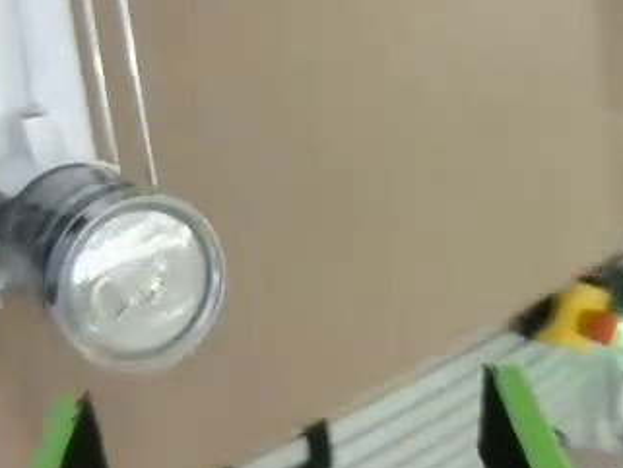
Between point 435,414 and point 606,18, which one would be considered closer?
point 606,18

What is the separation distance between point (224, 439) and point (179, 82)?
0.693 feet

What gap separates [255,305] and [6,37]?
0.204m

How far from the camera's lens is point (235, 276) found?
15.58 inches

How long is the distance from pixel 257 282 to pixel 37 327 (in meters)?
0.129

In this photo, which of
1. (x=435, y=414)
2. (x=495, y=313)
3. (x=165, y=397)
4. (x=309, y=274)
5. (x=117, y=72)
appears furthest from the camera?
(x=435, y=414)

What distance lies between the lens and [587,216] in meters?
0.589

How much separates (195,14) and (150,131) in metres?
0.067

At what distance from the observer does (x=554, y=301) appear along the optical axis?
2.533 ft

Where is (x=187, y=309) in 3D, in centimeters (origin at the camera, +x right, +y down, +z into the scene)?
(-3.9, 2.4, 21.9)

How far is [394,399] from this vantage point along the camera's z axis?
2.230ft

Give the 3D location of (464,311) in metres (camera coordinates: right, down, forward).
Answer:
(0.114, 0.058, 0.511)

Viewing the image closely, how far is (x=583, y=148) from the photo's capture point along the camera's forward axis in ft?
1.871

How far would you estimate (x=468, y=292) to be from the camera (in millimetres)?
512

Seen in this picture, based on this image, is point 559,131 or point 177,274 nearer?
point 177,274

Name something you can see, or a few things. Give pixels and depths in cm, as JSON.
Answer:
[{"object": "dark Pepsi can", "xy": [138, 276], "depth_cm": 20.7}]

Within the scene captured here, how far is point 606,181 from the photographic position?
1.968 ft

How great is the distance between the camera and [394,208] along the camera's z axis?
456 mm
